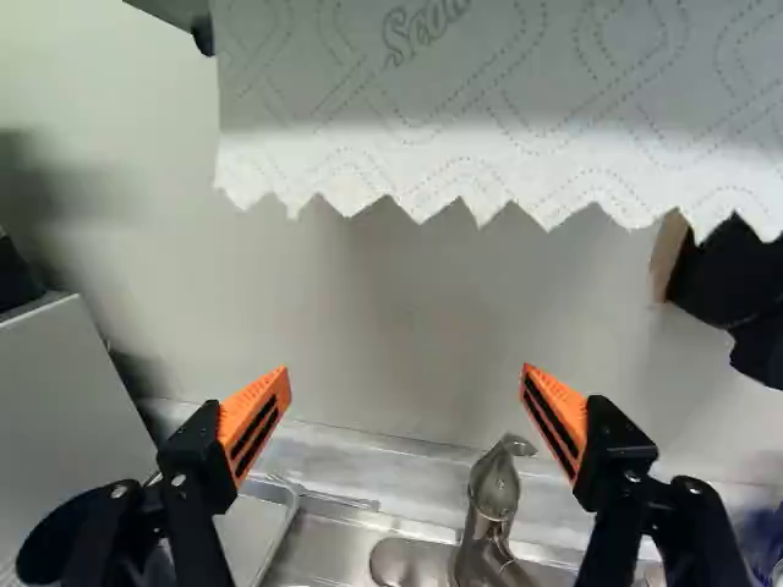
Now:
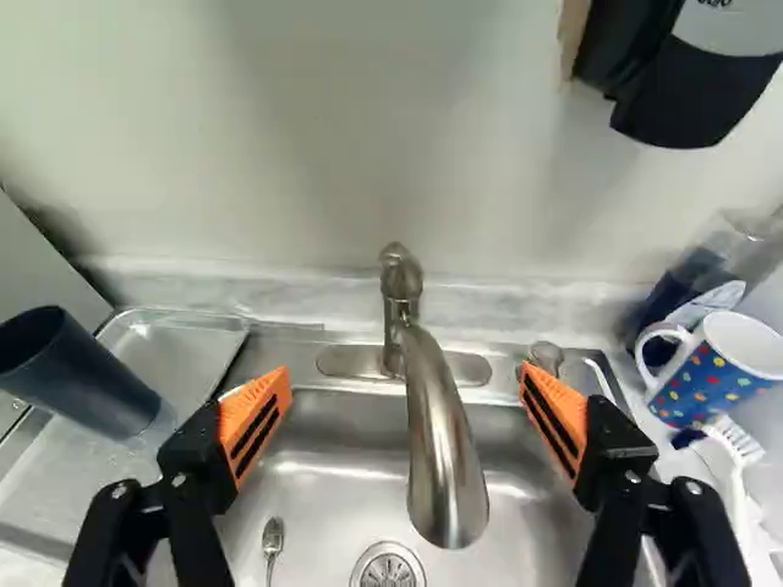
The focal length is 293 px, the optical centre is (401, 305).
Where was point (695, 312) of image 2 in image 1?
out of view
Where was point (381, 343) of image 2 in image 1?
[452, 542]
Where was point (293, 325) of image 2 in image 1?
[344, 501]
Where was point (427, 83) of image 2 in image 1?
[523, 296]
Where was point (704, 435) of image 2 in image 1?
out of view
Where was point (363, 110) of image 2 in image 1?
[459, 311]
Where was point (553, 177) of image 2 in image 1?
[649, 377]
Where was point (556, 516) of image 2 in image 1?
out of view
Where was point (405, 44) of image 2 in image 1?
[506, 269]
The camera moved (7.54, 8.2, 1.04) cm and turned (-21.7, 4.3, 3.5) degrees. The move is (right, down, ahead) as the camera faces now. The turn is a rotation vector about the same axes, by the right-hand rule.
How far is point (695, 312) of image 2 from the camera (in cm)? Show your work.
In image 1: out of view, so can't triangulate
Estimated depth ≈ 32.4 cm
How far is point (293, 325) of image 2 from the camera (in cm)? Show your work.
In image 1: (344, 501)
Lens distortion: small
With the camera's turn undone = (344, 501) rotated by (21.7, -4.3, -3.5) degrees = (339, 372)
Shift in y = 372 − 325 = 47 px
Pixels from centre = 372 − 305 = 67 px
Depth = (focal length × move down − pixels from centre × move ahead) / shift = (293 × 8.2 − 67 × 1.04) / 47 = (2402.6 − 69.68) / 47 = 2332.92 / 47 = 49.6 cm
